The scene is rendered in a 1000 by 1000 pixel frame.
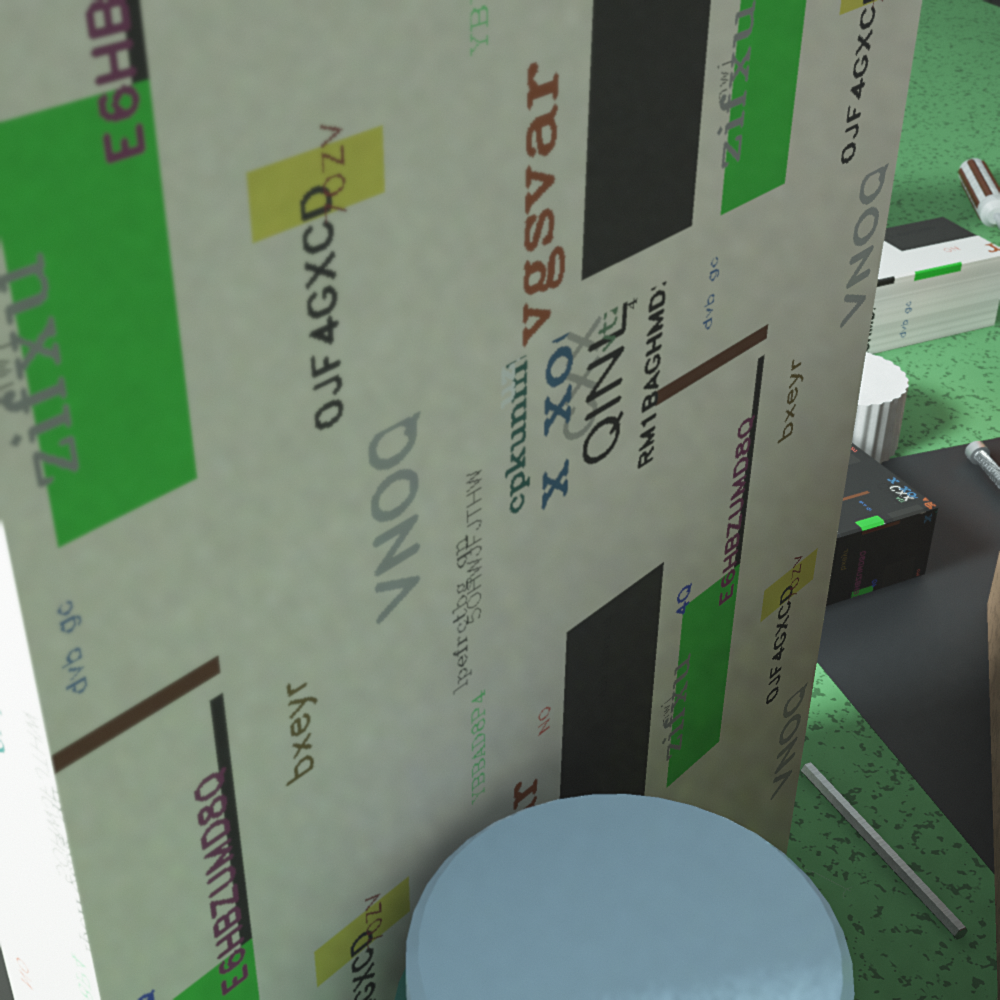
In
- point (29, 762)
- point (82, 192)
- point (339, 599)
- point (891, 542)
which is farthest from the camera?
point (891, 542)

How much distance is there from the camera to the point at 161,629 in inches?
7.34

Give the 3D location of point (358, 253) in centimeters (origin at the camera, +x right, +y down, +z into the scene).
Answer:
(-1.8, -3.1, 18.8)

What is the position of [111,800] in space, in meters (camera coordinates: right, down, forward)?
(-0.049, 0.038, 0.191)

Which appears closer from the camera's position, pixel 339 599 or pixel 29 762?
pixel 29 762

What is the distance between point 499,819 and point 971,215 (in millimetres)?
588

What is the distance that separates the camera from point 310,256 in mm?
182

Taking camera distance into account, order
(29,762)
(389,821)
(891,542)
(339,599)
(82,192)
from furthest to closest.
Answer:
(891,542)
(389,821)
(339,599)
(29,762)
(82,192)

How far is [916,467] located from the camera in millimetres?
563

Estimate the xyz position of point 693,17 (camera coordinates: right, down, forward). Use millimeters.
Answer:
(29, -72, 224)

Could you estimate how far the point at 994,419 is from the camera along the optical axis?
594mm

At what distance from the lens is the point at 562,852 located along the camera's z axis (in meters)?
0.251

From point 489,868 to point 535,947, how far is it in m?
0.018

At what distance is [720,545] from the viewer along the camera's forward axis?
0.978 ft

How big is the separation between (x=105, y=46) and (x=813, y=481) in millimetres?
205

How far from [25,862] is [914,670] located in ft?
1.064

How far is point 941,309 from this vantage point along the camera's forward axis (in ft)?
2.108

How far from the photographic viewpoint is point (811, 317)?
0.291 metres

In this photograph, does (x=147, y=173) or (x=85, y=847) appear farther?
(x=85, y=847)

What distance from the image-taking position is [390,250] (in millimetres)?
193

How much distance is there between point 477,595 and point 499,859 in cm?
4.6

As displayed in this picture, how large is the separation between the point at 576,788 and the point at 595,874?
0.043m
